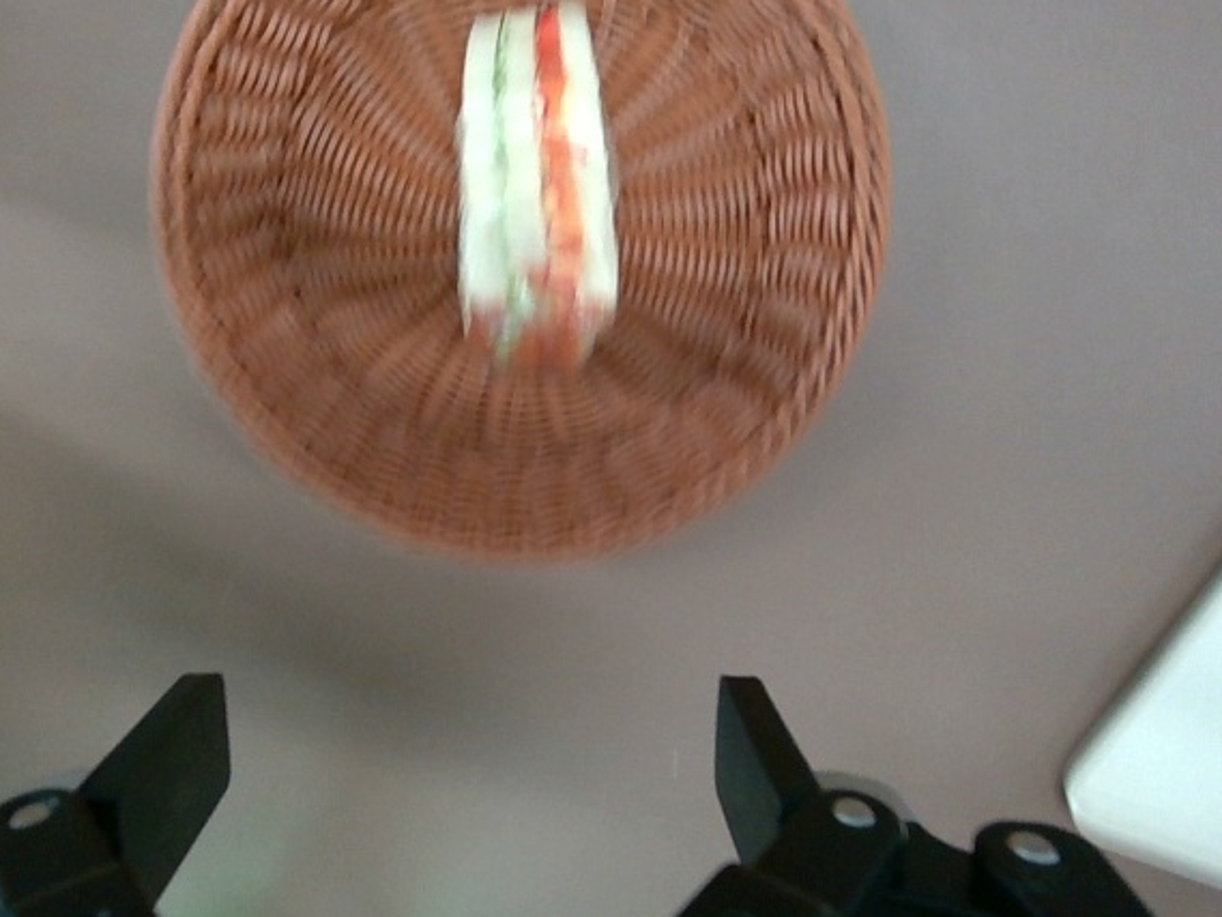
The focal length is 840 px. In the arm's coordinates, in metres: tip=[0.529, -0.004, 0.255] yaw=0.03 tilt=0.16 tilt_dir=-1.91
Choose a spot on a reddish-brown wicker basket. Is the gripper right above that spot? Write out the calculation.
Reddish-brown wicker basket: pixel (278, 325)
Where the gripper would land: (540, 373)
Gap right in the image ≈ -0.120 m
Gap up in the image ≈ 0.025 m
Image right, in the arm's axes = (cos(yaw), sin(yaw)) = (cos(0.03), sin(0.03)) = (1.000, 0.030)
Image up, in the arm's axes = (-sin(yaw), cos(yaw)) = (-0.030, 1.000)
Move = gap right × image right + gap up × image up = -0.120 × (1.000, 0.030) + 0.025 × (-0.030, 1.000) = (-0.121, 0.021) m
New position = tip + move = (0.529, -0.004) + (-0.121, 0.021) = (0.408, 0.017) m
Distance to move = √((-0.121)² + 0.021²) = 0.123 m
Lined up (within 0.02 m)? 0.123 ≥ 0.02, so no
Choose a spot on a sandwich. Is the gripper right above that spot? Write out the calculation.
Sandwich: pixel (535, 185)
Where the gripper would land: (540, 373)
Gap right in the image ≈ 0.004 m
Gap up in the image ≈ 0.089 m
Image right, in the arm's axes = (cos(yaw), sin(yaw)) = (cos(0.03), sin(0.03)) = (1.000, 0.030)
Image up, in the arm's axes = (-sin(yaw), cos(yaw)) = (-0.030, 1.000)
Move = gap right × image right + gap up × image up = 0.004 × (1.000, 0.030) + 0.089 × (-0.030, 1.000) = (0.001, 0.089) m
New position = tip + move = (0.529, -0.004) + (0.001, 0.089) = (0.530, 0.085) m
Distance to move = √(0.001² + 0.089²) = 0.089 m
Lined up (within 0.02 m)? 0.089 ≥ 0.02, so no
